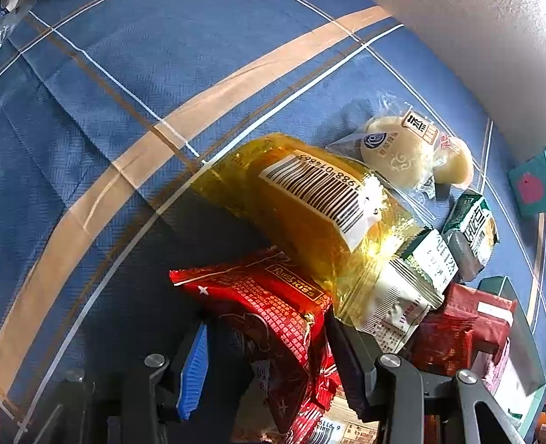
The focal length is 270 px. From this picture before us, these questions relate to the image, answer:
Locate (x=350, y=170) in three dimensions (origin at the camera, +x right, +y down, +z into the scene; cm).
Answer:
(3.4, -2.3, 11.6)

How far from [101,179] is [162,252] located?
0.06 m

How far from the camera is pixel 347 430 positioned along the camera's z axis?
110mm

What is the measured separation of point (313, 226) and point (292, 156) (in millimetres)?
35

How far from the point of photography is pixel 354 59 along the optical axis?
0.23m

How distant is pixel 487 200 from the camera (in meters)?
0.24

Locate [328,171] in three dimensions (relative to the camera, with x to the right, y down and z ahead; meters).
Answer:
(0.023, -0.021, 0.113)

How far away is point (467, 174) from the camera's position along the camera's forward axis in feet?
0.63

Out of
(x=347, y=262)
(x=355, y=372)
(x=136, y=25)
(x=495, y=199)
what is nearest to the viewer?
(x=355, y=372)

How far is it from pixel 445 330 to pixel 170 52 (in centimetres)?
28.5

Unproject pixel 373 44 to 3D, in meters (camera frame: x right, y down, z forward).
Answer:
(0.113, -0.203, 0.247)

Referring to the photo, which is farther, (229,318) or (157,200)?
(157,200)

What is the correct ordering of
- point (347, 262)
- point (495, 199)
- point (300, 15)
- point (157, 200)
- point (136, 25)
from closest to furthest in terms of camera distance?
point (347, 262)
point (157, 200)
point (136, 25)
point (300, 15)
point (495, 199)

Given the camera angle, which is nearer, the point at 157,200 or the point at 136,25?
the point at 157,200

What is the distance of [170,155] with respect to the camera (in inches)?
6.07

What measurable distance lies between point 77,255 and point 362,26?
35.7 centimetres

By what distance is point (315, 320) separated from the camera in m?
0.10

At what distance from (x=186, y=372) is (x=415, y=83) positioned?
12.99 inches

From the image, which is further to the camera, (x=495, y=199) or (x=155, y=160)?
(x=495, y=199)

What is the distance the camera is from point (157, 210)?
145 millimetres

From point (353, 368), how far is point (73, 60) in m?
0.27

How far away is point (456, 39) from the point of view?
259mm

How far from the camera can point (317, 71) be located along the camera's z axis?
0.677ft
